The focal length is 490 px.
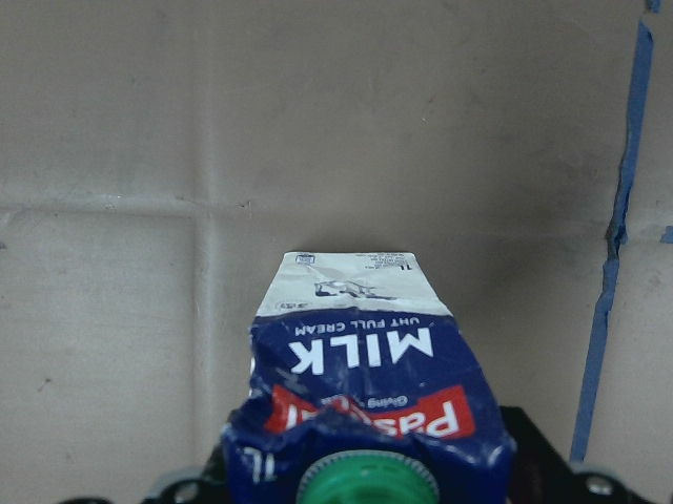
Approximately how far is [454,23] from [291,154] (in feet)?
0.363

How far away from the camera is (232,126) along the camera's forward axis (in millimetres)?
265

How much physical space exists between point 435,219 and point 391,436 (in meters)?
0.183

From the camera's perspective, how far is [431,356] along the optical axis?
0.477 feet

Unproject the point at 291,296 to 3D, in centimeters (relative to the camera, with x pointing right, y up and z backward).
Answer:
(-1.8, -1.7, -19.6)

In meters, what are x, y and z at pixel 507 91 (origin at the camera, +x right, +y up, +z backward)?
(0.092, 0.088, -0.265)

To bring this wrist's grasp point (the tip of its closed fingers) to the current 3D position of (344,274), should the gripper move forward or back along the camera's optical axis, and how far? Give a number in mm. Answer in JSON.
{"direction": "forward", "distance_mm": 70}

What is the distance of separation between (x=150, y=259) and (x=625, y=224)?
272 millimetres

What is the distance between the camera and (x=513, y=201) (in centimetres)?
27.6

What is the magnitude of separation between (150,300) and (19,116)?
0.122 meters

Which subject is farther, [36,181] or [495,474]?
[36,181]

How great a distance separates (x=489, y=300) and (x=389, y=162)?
0.331 ft

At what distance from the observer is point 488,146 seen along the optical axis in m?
0.270

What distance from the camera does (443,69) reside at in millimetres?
262

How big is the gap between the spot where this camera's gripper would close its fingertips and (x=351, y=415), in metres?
0.049

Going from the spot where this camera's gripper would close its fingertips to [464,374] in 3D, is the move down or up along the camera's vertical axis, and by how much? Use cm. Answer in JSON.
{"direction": "up", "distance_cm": 2.4}

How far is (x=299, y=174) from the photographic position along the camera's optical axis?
0.890 feet

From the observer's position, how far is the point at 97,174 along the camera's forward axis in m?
0.269

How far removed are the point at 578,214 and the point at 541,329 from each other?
0.071m

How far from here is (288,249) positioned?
280mm

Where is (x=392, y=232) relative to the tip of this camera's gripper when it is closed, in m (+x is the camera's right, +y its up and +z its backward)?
(0.019, 0.070, -0.118)

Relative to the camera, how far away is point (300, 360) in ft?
0.479

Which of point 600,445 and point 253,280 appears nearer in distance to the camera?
point 253,280

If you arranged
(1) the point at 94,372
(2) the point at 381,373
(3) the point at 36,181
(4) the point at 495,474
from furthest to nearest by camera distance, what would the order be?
(1) the point at 94,372 → (3) the point at 36,181 → (2) the point at 381,373 → (4) the point at 495,474

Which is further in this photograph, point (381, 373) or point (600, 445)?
point (600, 445)

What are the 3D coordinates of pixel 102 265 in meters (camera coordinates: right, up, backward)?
(-0.135, -0.007, -0.280)

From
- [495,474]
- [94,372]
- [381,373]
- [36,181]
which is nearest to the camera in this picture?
[495,474]
